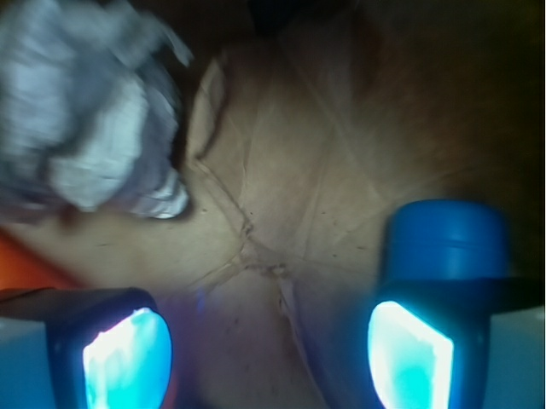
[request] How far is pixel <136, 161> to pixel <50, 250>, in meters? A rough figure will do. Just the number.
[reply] 0.05
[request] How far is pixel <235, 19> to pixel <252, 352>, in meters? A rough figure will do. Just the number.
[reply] 0.12
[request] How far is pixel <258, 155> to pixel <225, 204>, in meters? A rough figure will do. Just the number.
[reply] 0.02
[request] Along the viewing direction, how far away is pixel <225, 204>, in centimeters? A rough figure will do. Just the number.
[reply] 9
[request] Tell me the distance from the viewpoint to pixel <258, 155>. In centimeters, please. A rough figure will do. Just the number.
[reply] 10
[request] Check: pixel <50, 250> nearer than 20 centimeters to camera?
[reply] yes
